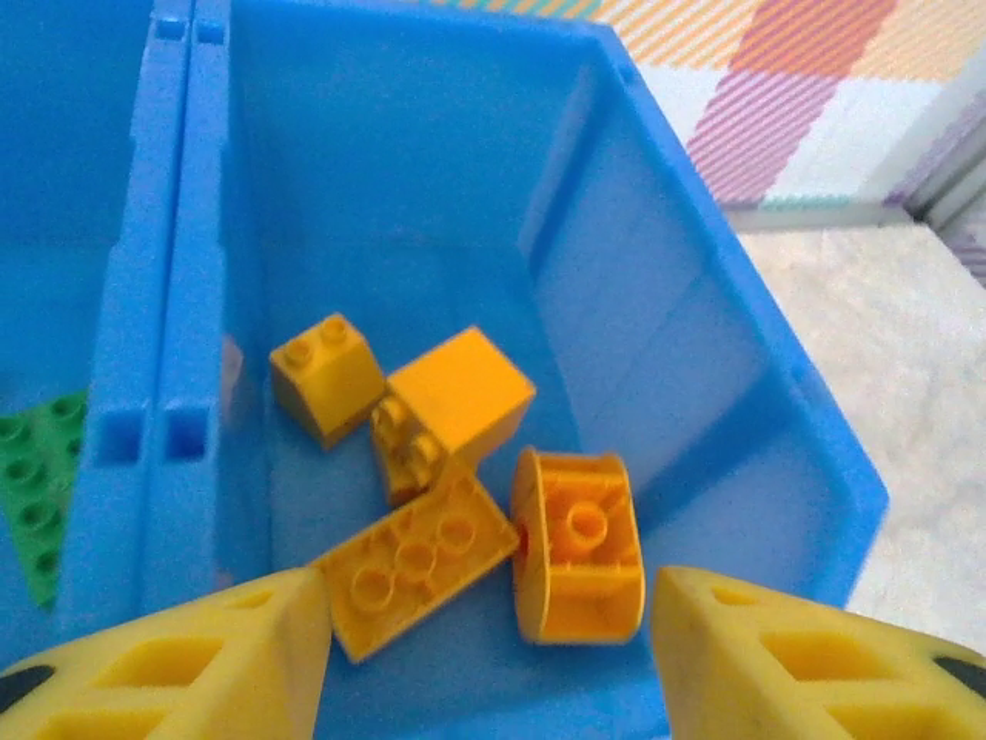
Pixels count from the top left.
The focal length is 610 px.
Query: Suppose something hits the yellow brick at [327, 378] on the side opposite the green brick at [39, 438]. Does the yellow brick at [327, 378] move left or right in the image?
Result: left
Query: Which way do you tap the green brick at [39, 438], right or left in this view, to close the gap between it and the yellow brick at [327, 378]?
Result: right
